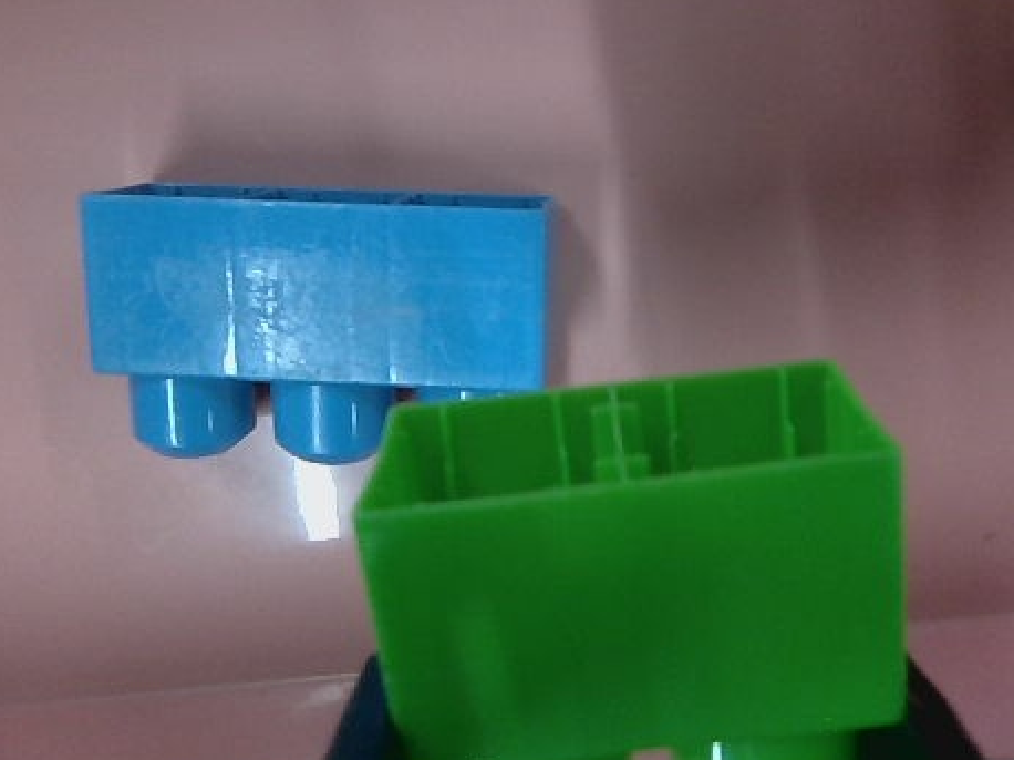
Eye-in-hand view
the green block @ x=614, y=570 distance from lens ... 11.6cm.
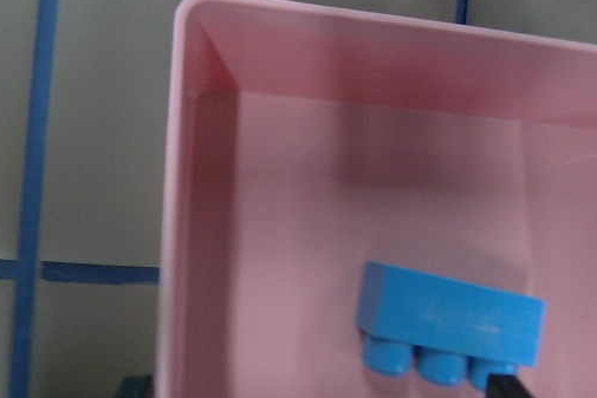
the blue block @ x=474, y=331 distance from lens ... 29.4cm.
